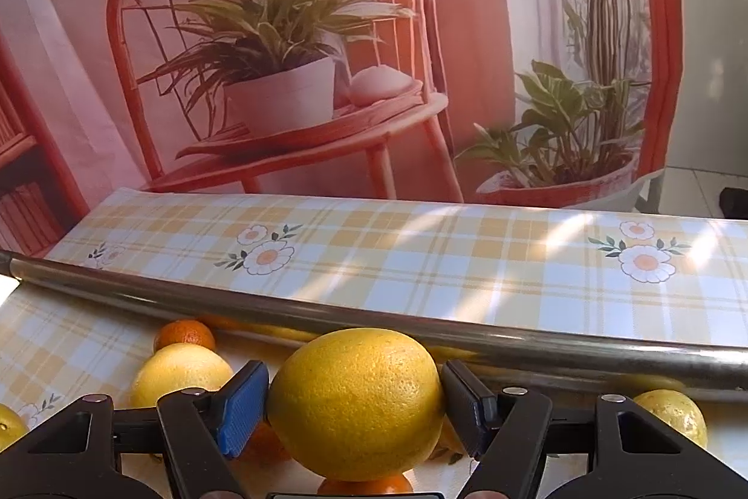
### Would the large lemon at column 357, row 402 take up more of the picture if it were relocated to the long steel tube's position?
no

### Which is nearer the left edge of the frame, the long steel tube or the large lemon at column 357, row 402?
the large lemon

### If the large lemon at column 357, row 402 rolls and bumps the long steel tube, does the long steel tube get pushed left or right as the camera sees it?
right

